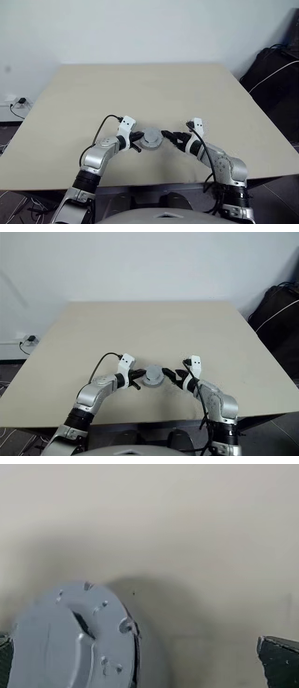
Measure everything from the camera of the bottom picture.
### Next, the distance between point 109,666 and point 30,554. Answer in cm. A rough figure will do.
Approximately 17 cm

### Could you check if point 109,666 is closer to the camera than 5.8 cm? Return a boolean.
False

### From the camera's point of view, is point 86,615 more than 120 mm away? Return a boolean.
True

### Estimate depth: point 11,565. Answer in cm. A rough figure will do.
Approximately 28 cm

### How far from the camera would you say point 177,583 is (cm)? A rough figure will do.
Approximately 19 cm

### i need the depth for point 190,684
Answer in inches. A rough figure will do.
Approximately 6 in

